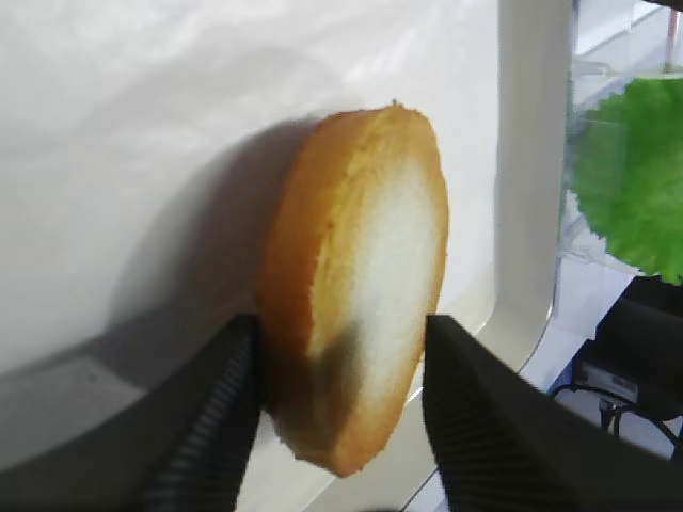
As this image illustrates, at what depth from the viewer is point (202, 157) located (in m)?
0.126

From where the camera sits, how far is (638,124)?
259mm

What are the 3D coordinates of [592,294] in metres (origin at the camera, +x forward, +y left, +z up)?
(0.305, -0.145, -0.037)

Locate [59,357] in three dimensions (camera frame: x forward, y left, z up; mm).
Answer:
(115, 62, -27)

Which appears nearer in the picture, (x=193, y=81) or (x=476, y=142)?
(x=193, y=81)

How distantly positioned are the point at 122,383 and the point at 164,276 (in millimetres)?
28

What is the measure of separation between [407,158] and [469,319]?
0.147 meters

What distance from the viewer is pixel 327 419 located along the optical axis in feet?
0.380

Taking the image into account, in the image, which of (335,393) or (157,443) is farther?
(335,393)

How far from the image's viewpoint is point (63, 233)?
0.108 meters

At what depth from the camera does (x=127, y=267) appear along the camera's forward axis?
0.120 m

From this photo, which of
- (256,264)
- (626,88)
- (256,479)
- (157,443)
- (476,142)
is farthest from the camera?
(626,88)

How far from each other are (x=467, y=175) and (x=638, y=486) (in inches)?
6.55

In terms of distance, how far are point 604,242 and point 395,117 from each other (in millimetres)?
220

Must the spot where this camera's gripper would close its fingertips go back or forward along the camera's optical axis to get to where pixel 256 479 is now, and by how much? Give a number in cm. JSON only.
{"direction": "forward", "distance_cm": 5.2}

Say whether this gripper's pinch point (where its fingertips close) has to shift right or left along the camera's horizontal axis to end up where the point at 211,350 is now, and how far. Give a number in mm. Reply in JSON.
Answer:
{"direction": "left", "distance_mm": 25}

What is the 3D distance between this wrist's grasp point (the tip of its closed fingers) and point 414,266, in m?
0.033

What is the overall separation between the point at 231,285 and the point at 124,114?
0.053 m

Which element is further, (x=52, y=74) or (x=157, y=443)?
(x=52, y=74)

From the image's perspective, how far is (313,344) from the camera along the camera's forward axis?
107 mm

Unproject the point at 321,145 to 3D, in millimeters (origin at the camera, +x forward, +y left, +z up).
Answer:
(116, 5, 19)

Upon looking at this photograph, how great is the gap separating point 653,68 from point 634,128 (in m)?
0.129

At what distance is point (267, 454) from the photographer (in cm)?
17.4

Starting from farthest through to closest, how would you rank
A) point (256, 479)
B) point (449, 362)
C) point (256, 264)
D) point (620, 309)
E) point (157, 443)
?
1. point (620, 309)
2. point (256, 479)
3. point (256, 264)
4. point (449, 362)
5. point (157, 443)

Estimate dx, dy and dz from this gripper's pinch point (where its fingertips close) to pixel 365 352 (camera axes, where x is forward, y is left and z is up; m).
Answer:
(0.004, -0.004, -0.001)

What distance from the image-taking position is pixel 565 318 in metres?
0.336

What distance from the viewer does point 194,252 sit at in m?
0.131
